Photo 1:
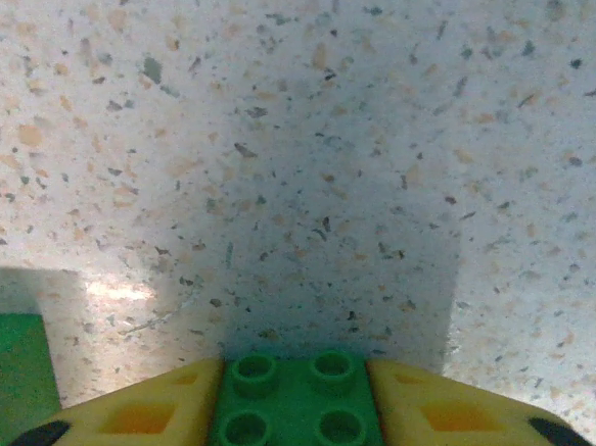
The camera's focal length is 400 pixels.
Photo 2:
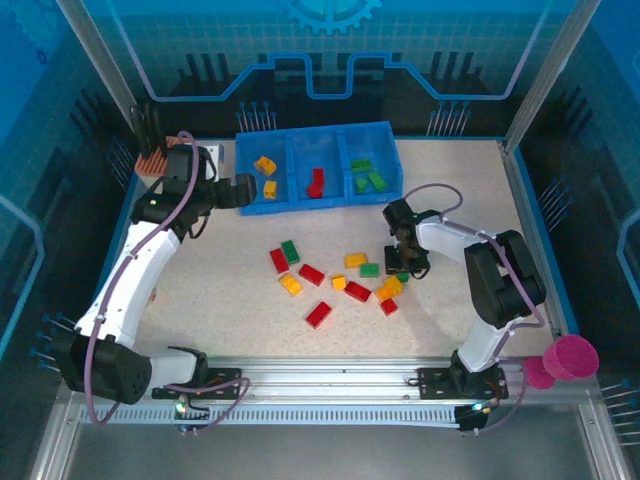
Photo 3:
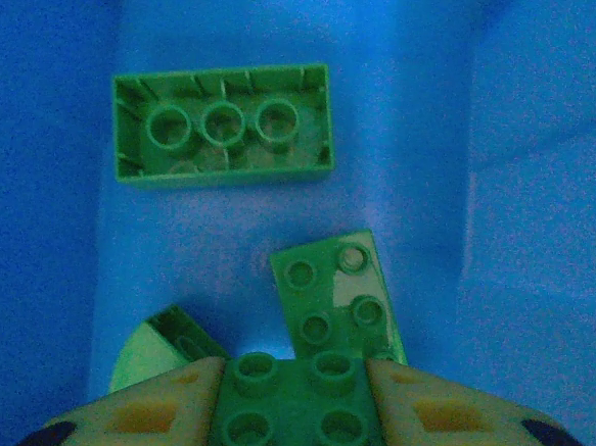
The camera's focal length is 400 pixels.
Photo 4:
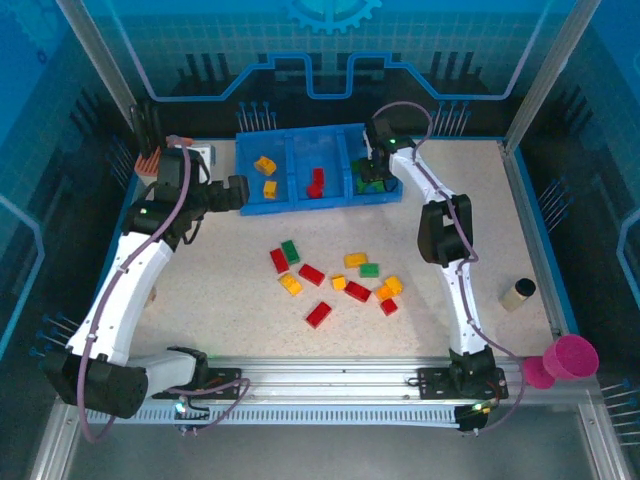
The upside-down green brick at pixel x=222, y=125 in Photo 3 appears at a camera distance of 13.0cm.
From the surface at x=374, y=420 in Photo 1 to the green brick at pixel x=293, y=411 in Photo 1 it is 1.5cm.
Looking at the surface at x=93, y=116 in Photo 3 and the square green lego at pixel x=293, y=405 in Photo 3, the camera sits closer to the square green lego at pixel x=293, y=405 in Photo 3.
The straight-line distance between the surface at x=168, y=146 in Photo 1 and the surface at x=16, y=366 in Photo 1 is 5.6cm.
